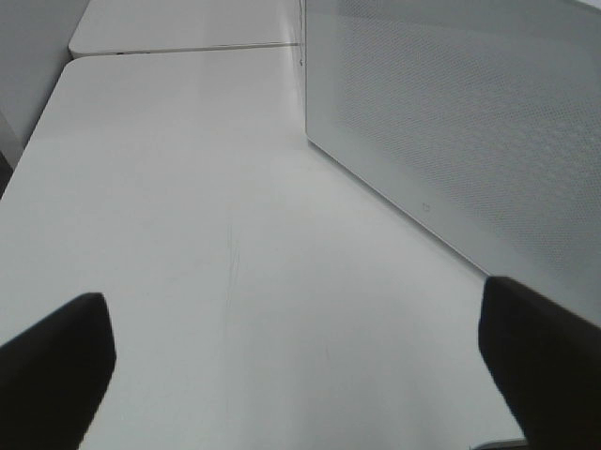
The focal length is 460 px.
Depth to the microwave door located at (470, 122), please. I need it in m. 0.346 m
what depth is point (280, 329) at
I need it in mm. 403 mm
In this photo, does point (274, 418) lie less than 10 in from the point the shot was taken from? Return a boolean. false
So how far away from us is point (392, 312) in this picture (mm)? 410 mm
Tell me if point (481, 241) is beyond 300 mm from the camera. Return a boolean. true
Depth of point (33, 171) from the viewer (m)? 0.546 m
